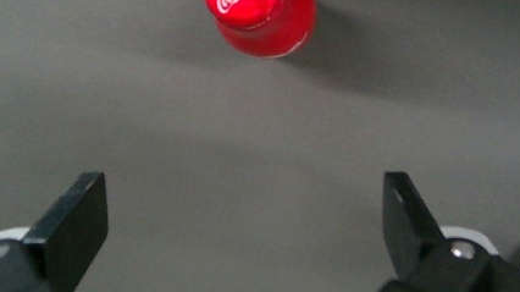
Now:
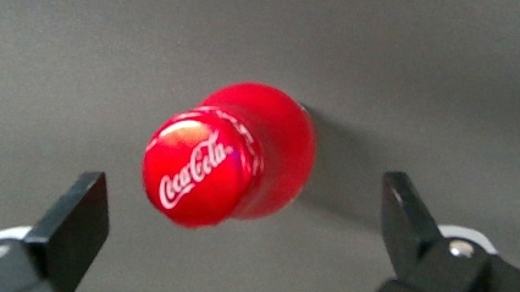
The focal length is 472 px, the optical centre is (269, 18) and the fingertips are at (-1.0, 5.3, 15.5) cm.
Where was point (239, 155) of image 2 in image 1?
out of view
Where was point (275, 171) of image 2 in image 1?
[288, 16]
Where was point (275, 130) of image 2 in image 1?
out of view
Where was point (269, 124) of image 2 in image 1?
out of view
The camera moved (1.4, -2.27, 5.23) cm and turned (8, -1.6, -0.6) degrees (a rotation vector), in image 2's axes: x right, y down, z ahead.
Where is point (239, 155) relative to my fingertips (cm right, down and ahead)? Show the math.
Same point in image 1: out of view, so can't triangulate
Estimated depth ≈ 11.2 cm
Right of the camera = (x − centre x) × depth ÷ focal length = (239 − 269) × 11.2 ÷ 472 = -0.7 cm
Down from the camera = (y − centre y) × depth ÷ focal length = (155 − 18) × 11.2 ÷ 472 = 3.3 cm
Offset = (right, down, depth) − fingertips = (-0.7, 3.3, 11.2) − (-1.0, 5.3, 15.5) = (0.3, -2.0, -4.3) cm
Between the fingers? no
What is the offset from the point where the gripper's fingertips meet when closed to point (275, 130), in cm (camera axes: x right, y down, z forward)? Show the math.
Same point in image 1: out of view, so can't triangulate
Estimated depth ≈ 16.2 cm
Right of the camera = (x − centre x) × depth ÷ focal length = (275 − 269) × 16.2 ÷ 472 = 0.2 cm
Down from the camera = (y − centre y) × depth ÷ focal length = (130 − 18) × 16.2 ÷ 472 = 3.8 cm
Offset = (right, down, depth) − fingertips = (0.2, 3.8, 16.2) − (-1.0, 5.3, 15.5) = (1.2, -1.5, 0.7) cm
Between the fingers? maybe
